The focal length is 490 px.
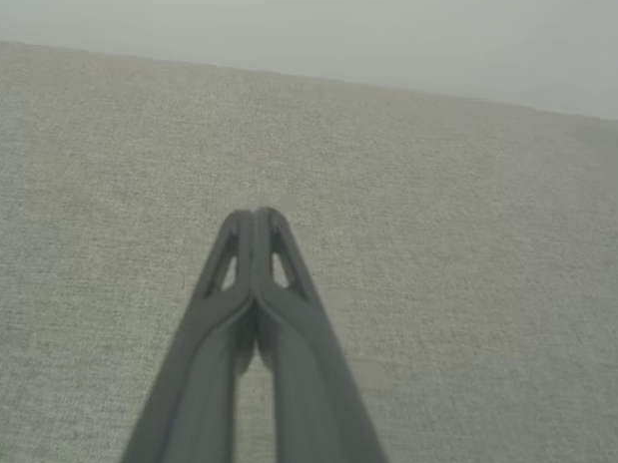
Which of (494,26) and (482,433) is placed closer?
(482,433)

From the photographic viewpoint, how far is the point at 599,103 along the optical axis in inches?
27.68

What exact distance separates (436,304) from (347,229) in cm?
6.1

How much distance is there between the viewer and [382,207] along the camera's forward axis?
295mm

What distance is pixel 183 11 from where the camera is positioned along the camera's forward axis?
57.4cm

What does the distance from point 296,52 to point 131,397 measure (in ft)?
1.73

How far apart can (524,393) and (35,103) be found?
13.40 inches

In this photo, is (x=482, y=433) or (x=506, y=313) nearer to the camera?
(x=482, y=433)

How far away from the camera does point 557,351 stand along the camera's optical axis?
0.24 metres

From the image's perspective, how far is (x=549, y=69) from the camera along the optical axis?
0.66m

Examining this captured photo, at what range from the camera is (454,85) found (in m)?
0.67

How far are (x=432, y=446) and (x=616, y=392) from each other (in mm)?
96

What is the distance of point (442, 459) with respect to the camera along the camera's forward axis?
0.19m

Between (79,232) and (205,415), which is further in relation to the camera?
(79,232)

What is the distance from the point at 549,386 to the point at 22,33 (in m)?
0.67

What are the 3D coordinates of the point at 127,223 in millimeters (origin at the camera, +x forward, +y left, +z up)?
(246, 93, 5)

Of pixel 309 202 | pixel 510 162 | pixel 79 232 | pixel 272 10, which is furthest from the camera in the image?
pixel 272 10

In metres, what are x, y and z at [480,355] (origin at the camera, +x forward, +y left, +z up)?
(0.229, -0.076, -0.055)

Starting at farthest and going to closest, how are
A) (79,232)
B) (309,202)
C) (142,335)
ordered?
(309,202) > (79,232) > (142,335)

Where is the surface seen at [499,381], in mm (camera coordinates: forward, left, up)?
(221, -81, -64)

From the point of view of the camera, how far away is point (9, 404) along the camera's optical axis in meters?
0.17

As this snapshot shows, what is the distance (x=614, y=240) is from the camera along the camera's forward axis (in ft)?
1.02

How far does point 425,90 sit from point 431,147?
334mm
